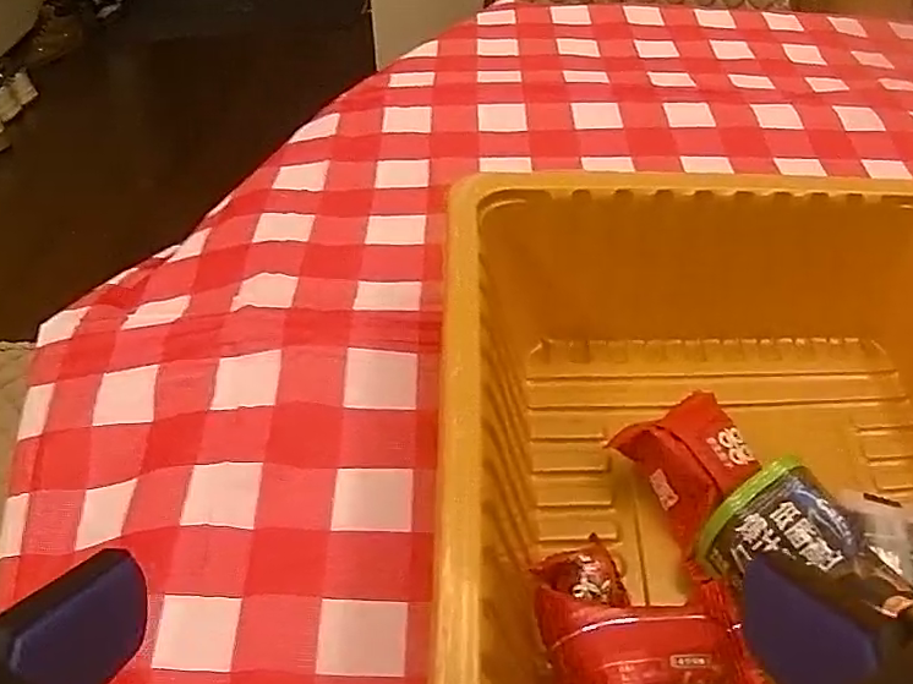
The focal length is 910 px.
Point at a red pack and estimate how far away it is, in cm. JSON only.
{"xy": [689, 453], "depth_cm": 29.0}
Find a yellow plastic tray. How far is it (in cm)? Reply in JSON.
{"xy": [859, 327], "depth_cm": 35.9}
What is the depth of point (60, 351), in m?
0.393
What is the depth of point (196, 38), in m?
2.590
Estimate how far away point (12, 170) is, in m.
2.046
